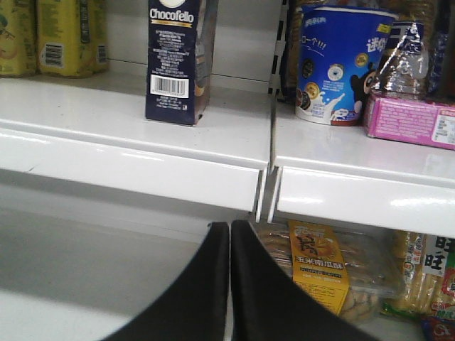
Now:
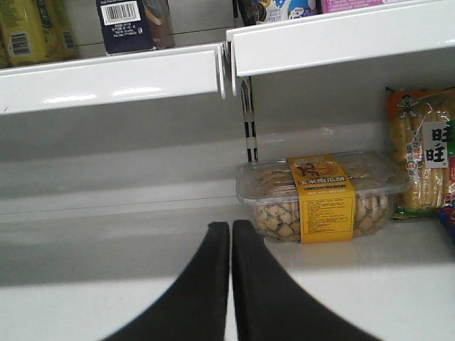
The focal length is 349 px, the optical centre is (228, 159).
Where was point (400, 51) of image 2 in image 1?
[447, 236]
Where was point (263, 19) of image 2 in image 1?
[305, 108]
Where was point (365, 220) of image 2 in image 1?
[351, 311]
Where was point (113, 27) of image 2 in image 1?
[158, 97]
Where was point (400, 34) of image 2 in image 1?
[451, 220]
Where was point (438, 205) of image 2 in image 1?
[423, 311]
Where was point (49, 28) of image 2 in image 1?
[86, 43]
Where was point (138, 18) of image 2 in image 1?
[186, 96]
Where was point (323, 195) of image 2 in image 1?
[318, 280]
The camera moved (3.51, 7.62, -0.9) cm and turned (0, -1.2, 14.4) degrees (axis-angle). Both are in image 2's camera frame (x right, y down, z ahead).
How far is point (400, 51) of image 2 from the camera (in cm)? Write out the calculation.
Match in image 1: (447, 236)
Lens distortion: small
With the camera's turn undone = (447, 236) rotated by (0, 1.2, -14.4) degrees = (470, 178)
Parallax in y = 178 − 51 = 127 px
Pixels from centre = 178 − 159 = 19 px
Depth = (focal length × move down − pixels from centre × move ahead) ÷ parallax = (349 × 7.62 − 19 × (-0.9)) ÷ 127 = (2659.38 − (-17.1)) ÷ 127 = 2676.48 ÷ 127 = 21.1 cm
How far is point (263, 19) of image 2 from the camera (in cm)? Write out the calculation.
Match in image 1: (305, 108)
Lens distortion: small
With the camera's turn undone = (305, 108) rotated by (0, 1.2, -14.4) degrees = (297, 89)
Parallax in y = 89 − 19 = 70 px
Pixels from centre = 89 − 159 = -70 px
Depth = (focal length × move down − pixels from centre × move ahead) ÷ parallax = (349 × 7.62 − (-70) × (-0.9)) ÷ 70 = (2659.38 − 63) ÷ 70 = 2596.38 ÷ 70 = 37.1 cm
